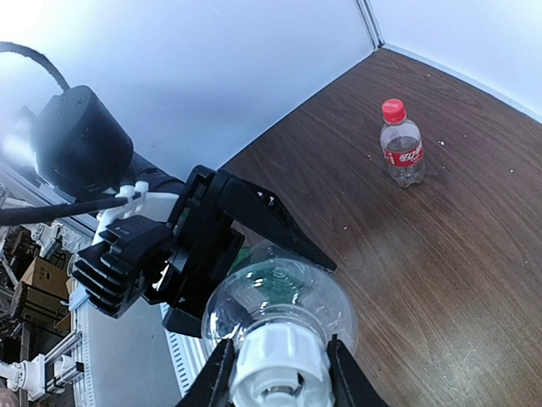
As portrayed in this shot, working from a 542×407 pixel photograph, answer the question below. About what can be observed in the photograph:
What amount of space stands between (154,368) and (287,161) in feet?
1.732

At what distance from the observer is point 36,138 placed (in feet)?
0.456

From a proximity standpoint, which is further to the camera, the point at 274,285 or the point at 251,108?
the point at 251,108

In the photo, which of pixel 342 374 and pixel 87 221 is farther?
pixel 87 221

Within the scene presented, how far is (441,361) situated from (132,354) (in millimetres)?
614

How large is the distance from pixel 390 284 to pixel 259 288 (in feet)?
1.077

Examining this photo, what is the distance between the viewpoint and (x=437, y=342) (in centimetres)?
30.3

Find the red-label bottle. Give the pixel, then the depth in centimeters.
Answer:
[403,153], 37.3 centimeters

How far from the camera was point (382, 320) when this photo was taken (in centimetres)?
35.8

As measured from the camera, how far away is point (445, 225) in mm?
380

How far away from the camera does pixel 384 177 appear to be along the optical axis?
1.571ft

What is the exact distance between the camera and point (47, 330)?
6.027 feet

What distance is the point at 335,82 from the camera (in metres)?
0.691

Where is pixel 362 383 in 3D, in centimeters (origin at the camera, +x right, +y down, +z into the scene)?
(2.3, 4.8, 6.3)

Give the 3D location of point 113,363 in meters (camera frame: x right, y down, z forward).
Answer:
(-0.395, 0.395, 0.551)

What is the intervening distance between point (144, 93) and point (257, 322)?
640 millimetres

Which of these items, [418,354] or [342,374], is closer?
[342,374]

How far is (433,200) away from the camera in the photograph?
16.18 inches
